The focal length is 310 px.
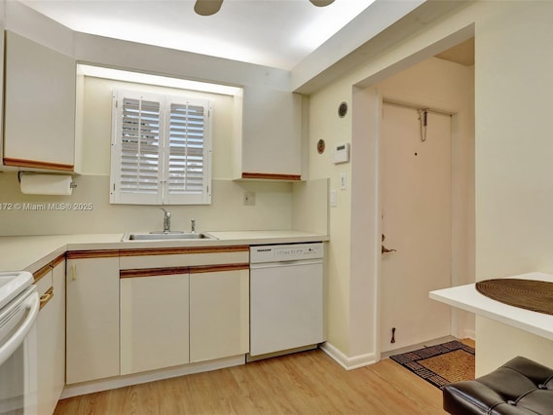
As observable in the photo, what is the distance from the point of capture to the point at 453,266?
2822 millimetres

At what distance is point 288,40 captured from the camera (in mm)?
2497

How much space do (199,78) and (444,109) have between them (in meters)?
2.12

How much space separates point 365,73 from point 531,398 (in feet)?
6.38

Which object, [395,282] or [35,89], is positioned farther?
[395,282]

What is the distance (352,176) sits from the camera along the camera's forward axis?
2.29 meters

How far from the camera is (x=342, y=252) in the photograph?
240 centimetres

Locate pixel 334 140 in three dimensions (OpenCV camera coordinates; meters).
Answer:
(0.47, -0.54, 2.49)

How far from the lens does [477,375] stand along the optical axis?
1.43 metres

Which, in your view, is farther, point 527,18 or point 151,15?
point 151,15

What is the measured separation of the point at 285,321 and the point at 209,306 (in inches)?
24.0

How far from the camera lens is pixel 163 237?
101 inches

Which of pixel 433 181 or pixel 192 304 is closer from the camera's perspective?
pixel 192 304

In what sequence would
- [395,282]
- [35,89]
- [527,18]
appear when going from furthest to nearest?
1. [395,282]
2. [35,89]
3. [527,18]

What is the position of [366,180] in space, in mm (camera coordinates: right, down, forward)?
(682, -203, 2337)

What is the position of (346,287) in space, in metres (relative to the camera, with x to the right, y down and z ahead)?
(0.53, 0.61, 2.35)

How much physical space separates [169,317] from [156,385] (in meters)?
0.46

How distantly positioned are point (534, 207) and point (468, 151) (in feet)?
5.98

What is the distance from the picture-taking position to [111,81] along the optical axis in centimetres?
256

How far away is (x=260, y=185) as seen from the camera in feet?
10.0

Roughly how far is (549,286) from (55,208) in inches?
116

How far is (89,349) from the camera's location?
6.35 feet

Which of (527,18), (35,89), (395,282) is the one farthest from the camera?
(395,282)
